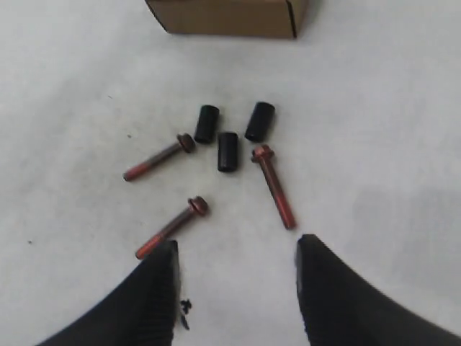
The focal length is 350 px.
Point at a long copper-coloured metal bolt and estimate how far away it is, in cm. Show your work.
Position in the image: (263, 153)
Opposite edges: (258, 147), (295, 222)
Apparent size = sqrt((295 - 258)**2 + (222 - 147)**2) = 84 px
Real size ~ 6.8 cm
Depth = focal length * real size / apparent size = 350 * 6.8 / 84 = 28.3 cm
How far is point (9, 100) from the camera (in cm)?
40.8
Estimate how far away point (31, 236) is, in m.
0.34
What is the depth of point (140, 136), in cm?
34.6
